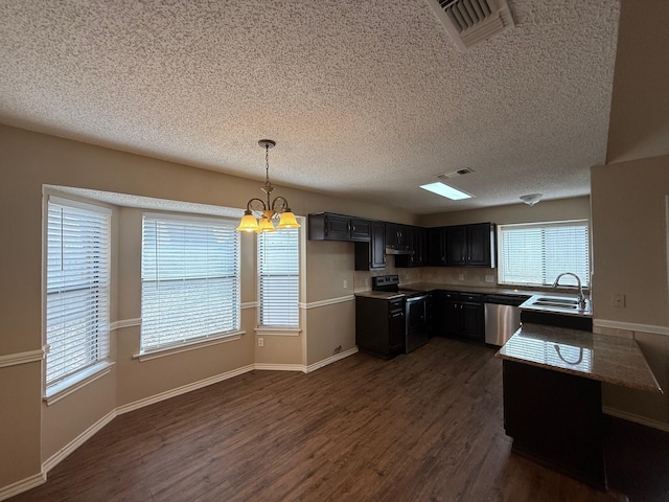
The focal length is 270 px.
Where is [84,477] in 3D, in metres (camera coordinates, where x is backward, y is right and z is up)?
(-2.06, -1.88, -1.70)

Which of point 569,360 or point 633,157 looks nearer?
point 569,360

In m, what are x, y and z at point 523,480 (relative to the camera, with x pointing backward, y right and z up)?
(-1.98, 1.36, -1.65)

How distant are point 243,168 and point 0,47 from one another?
1793mm

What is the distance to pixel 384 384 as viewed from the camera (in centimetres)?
347

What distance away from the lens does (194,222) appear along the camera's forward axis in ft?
11.4

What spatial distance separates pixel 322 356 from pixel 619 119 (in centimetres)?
398

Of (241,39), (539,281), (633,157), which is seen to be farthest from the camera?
(539,281)

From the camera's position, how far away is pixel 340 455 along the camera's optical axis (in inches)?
88.7

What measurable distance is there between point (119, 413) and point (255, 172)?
293 centimetres

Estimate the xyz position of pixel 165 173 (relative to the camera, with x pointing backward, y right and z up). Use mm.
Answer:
(-2709, -1664, 768)

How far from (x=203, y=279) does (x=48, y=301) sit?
1.46 metres

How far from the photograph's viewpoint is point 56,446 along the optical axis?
223 cm

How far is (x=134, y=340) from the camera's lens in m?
3.03

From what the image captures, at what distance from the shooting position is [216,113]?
1831 millimetres

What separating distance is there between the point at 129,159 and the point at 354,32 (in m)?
2.36

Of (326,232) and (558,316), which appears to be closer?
(558,316)

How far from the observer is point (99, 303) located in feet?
9.11

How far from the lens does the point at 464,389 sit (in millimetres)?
3301

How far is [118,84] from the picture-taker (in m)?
1.52

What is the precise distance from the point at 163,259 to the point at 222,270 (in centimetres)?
71

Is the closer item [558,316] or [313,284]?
[558,316]

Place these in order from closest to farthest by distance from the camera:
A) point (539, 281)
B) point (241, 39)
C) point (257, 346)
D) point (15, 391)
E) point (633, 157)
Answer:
point (241, 39), point (15, 391), point (633, 157), point (257, 346), point (539, 281)
